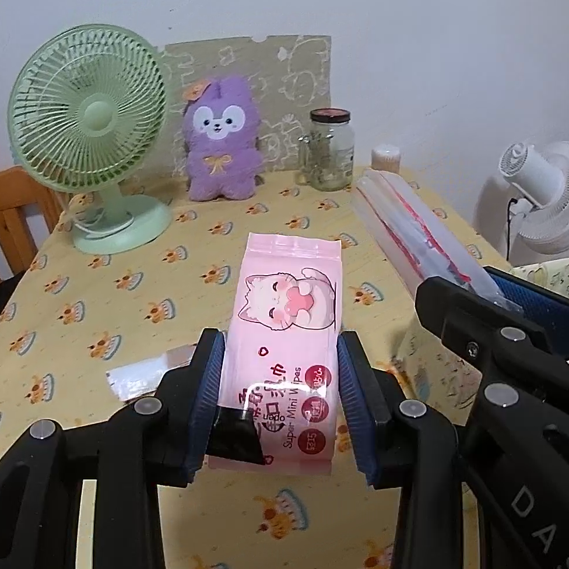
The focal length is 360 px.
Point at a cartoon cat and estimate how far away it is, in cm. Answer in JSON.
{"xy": [280, 300], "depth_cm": 12.7}
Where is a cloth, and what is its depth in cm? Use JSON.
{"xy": [83, 316], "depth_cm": 38.1}
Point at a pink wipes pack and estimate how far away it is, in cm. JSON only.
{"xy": [280, 355], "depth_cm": 11.5}
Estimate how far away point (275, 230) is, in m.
0.531
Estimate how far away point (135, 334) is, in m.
0.358
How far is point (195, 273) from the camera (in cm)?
45.0
